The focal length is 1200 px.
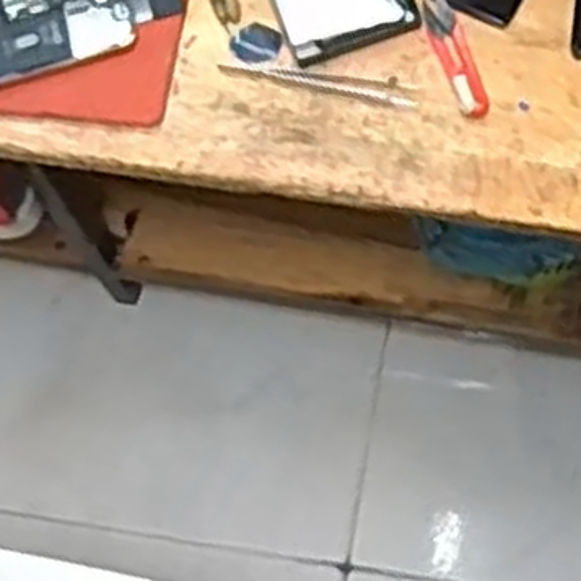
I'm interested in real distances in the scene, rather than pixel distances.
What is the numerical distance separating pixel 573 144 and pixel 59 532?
33.05 inches

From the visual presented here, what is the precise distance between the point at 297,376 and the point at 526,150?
71.2cm

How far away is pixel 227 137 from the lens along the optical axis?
0.853 m

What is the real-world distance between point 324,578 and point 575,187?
73.7cm

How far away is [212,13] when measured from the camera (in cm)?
88.3

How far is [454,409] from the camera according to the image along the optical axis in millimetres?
1467

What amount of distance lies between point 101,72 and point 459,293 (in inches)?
23.83

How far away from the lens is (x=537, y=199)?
2.664ft

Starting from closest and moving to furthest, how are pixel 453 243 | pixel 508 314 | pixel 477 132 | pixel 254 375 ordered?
pixel 477 132 → pixel 453 243 → pixel 508 314 → pixel 254 375

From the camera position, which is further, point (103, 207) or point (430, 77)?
point (103, 207)

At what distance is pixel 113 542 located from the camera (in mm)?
1414

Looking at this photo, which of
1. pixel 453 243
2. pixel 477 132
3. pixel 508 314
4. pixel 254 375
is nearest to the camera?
pixel 477 132

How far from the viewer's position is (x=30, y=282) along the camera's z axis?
156.0cm

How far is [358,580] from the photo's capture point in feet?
4.617

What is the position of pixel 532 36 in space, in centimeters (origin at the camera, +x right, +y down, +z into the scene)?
(17.5, -18.4, 85.2)

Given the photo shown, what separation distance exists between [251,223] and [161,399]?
0.266 metres

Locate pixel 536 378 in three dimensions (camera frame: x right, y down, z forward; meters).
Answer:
(0.304, 0.109, 1.463)

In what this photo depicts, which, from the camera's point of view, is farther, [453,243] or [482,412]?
[482,412]

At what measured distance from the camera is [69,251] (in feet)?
4.794

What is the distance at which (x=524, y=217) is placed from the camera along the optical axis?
809 millimetres

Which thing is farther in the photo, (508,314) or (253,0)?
(508,314)

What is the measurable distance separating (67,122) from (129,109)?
0.045 metres

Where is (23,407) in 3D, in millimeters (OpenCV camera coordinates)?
(-326, 144, 1524)
